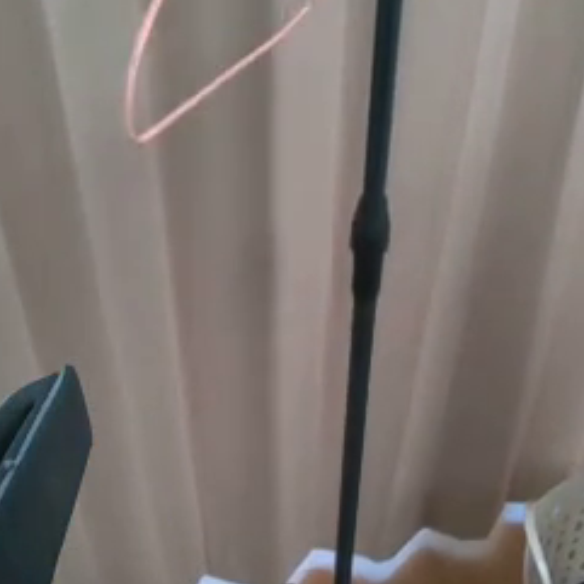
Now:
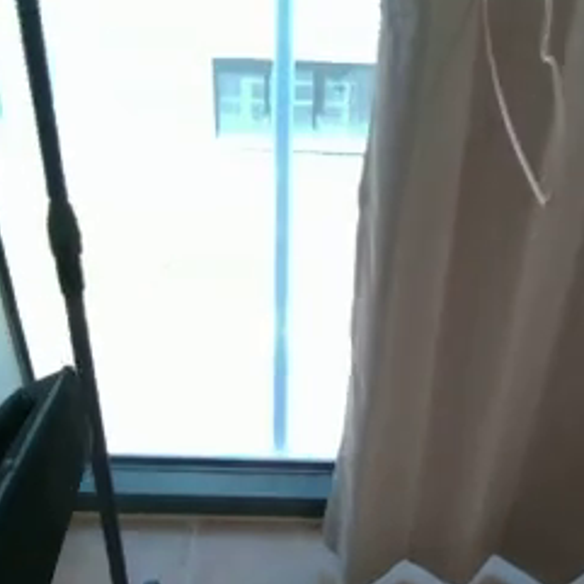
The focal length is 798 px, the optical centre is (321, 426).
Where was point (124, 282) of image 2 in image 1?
out of view
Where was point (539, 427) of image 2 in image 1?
[193, 432]
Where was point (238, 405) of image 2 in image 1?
out of view
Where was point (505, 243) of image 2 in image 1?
[55, 244]
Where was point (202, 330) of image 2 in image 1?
out of view
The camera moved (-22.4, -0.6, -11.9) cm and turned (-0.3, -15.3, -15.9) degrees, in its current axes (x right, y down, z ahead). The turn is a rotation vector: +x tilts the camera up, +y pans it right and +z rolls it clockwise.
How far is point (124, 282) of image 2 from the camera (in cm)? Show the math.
Match in image 1: out of view, so can't triangulate
Estimated depth ~ 134.3 cm
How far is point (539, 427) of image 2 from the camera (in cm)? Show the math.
Match in image 1: (193, 432)
Lens distortion: small
Corrected for the turn = (193, 432) rotated by (0.3, 15.3, 15.9) degrees = (409, 422)
Shift in x = 409 - 539 = -130 px
Pixels from centre = 409 - 321 = 88 px
Depth = (focal length * move right - pixels from centre * move ahead) / shift = (798 * (-22.4) - 88 * (-11.9)) / (-130) = (-17875.2 - (-1047.2)) / (-130) = -16828 / (-130) = 129.4 cm
